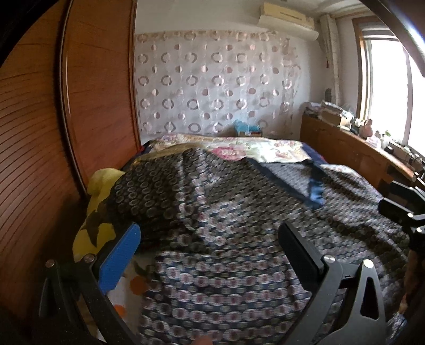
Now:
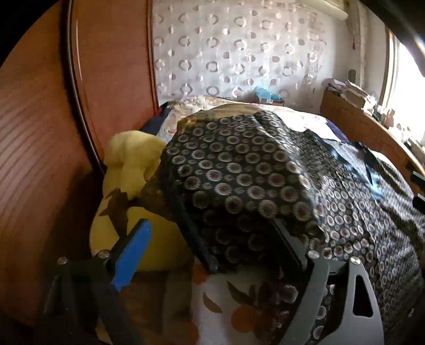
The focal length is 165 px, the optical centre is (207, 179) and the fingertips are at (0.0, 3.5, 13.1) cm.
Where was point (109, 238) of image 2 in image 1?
[85, 247]
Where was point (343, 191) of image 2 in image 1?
[261, 206]
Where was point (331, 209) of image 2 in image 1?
[236, 221]
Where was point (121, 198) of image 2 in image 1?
[95, 216]
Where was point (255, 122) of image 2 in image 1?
[178, 158]
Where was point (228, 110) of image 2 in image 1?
[168, 151]
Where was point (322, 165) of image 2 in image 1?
[245, 186]
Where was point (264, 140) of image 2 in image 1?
[171, 174]
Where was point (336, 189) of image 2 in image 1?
[253, 204]
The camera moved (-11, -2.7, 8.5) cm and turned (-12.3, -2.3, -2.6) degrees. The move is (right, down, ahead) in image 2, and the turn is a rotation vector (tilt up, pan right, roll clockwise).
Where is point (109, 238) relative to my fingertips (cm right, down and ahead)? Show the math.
Same point in image 1: (85, 247)
Lens distortion: too large to triangulate
Depth ≈ 23.5 cm
Right of the camera ≈ -17.1 cm
Down from the camera ≈ 10.3 cm
From the fingertips = (right, down, depth) − fingertips = (-17.1, 10.3, 23.5) − (0.0, 3.5, 13.1) = (-17.1, 6.8, 10.4) cm
Would the fingertips close on that exact spot? no
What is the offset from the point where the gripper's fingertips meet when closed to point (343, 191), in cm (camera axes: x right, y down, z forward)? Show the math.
Same point in image 1: (261, 206)
Lens distortion: too large to triangulate
Depth ≈ 19.5 cm
Right of the camera ≈ 21.7 cm
Down from the camera ≈ 2.0 cm
From the fingertips = (right, down, depth) − fingertips = (21.7, 2.0, 19.5) − (0.0, 3.5, 13.1) = (21.7, -1.5, 6.4) cm
Would the fingertips close on that exact spot? no
